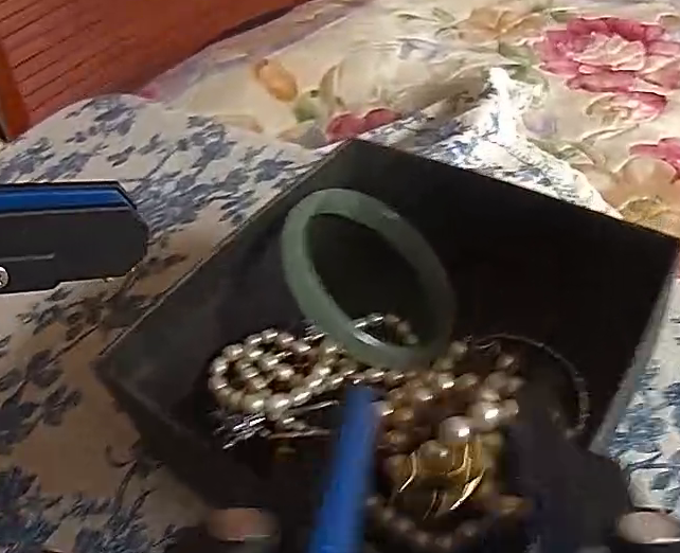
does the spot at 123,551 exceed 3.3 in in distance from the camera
yep
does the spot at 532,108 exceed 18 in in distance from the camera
yep
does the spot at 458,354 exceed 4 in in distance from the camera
yep
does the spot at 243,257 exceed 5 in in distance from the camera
yep
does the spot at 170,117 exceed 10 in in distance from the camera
yep
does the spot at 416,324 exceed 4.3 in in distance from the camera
yep
